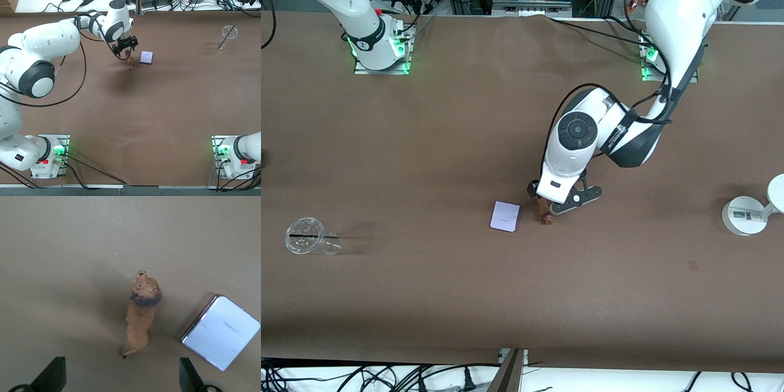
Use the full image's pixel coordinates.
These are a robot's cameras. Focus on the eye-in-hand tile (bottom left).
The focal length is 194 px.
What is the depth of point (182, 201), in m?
0.252
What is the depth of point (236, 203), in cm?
25.6
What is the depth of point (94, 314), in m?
0.280
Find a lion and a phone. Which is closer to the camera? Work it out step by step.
Lion: pixel (141, 316), depth ≈ 23.7 cm
Phone: pixel (221, 331), depth ≈ 28.1 cm
Compare the depths: 23.7 < 28.1
Closer: lion
